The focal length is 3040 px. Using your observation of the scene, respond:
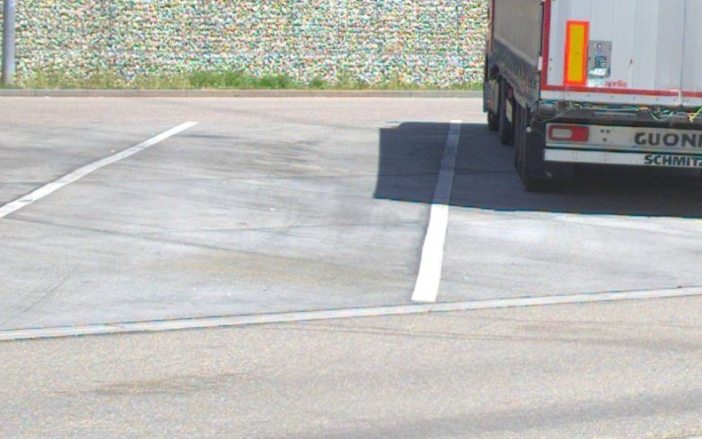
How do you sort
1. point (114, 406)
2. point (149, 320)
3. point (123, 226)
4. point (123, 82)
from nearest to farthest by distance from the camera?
point (114, 406)
point (149, 320)
point (123, 226)
point (123, 82)

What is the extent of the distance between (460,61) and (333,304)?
120 ft

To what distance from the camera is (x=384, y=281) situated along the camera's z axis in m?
20.2

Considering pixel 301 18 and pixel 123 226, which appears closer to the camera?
pixel 123 226

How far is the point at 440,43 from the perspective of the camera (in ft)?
180

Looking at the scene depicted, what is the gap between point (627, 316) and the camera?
18066mm

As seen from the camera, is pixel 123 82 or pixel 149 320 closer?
pixel 149 320

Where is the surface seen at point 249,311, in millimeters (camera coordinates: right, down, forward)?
(-604, 544, 18217)

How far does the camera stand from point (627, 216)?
86.3 ft

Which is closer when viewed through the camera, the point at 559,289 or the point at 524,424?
the point at 524,424

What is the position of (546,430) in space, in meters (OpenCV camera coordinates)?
(0.78, 0.83, 12.10)

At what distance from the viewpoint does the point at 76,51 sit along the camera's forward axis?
49.5 meters

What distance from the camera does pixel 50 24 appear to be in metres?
49.3

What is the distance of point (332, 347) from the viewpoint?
52.1ft

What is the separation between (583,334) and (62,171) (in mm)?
12949

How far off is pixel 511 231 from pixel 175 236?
3094 millimetres

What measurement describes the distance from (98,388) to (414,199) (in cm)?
1378

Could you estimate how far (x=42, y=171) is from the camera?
28.9 meters

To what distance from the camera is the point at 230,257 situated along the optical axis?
2155 centimetres

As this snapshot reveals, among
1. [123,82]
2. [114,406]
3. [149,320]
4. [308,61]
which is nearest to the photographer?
[114,406]

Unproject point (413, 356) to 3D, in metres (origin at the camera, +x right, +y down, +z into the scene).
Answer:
(0.32, 0.69, 15.38)

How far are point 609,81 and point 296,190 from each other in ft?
10.6

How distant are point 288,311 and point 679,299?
9.07ft
